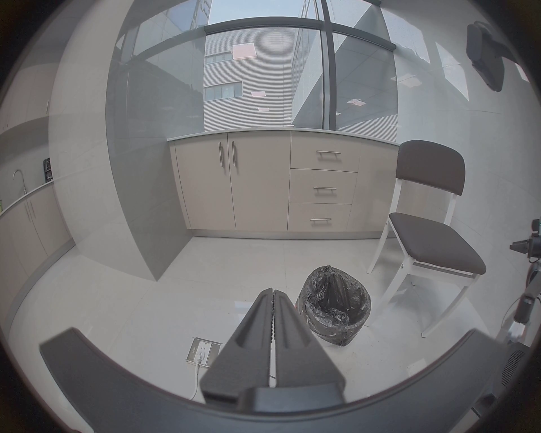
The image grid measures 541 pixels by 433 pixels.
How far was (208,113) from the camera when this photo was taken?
3.730 feet

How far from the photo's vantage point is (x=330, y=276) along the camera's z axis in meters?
0.512

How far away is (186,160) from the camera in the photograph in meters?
0.836

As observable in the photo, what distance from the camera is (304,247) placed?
41.96 inches

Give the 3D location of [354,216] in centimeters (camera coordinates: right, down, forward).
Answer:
(61.6, 0.0, 98.2)

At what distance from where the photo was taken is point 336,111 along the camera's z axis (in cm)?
101.9

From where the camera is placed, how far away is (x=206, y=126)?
1.195 metres

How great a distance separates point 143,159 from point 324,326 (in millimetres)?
1062

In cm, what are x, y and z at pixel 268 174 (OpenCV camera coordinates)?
(-1.5, -25.7, 87.8)

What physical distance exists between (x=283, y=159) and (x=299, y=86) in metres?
0.805

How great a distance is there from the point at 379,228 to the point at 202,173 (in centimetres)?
139.1

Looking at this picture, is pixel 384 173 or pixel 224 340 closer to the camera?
pixel 224 340

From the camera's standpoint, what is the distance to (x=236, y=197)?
0.950 meters

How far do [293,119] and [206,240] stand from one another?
4.172ft

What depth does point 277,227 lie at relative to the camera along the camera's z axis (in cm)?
104.5

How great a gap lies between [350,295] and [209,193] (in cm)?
96.8

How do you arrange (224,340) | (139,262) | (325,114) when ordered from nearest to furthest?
(224,340) → (139,262) → (325,114)

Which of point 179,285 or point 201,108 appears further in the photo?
point 201,108

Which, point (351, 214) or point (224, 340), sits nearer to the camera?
point (224, 340)

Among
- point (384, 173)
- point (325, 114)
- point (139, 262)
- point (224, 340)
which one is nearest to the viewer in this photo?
point (224, 340)

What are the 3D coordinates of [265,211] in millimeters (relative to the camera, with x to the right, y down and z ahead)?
(-32, -36, 990)

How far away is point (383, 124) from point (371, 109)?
19.7 cm

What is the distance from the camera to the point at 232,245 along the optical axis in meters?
1.088
